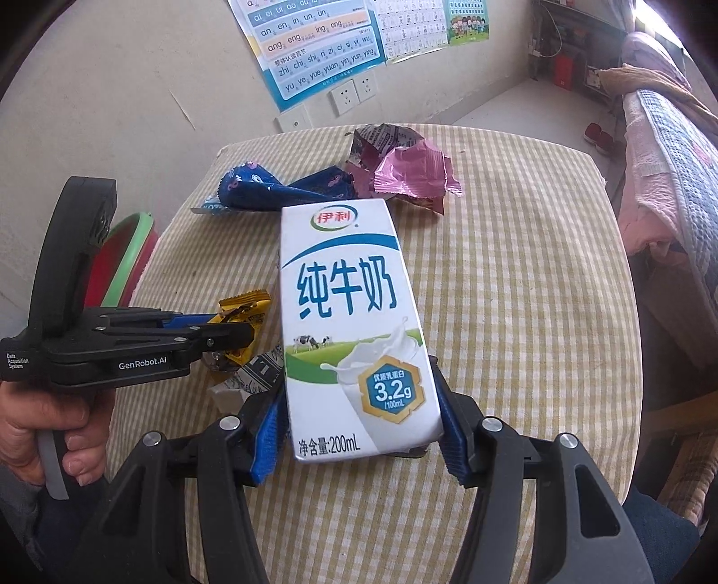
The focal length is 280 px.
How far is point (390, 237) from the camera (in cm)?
11.5
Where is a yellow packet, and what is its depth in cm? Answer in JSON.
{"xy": [250, 307], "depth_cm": 19.1}
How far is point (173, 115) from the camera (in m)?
0.366
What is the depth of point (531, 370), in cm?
14.8
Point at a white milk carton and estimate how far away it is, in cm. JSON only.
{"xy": [360, 382], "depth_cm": 8.9}
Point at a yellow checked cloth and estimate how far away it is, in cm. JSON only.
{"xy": [522, 286], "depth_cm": 17.4}
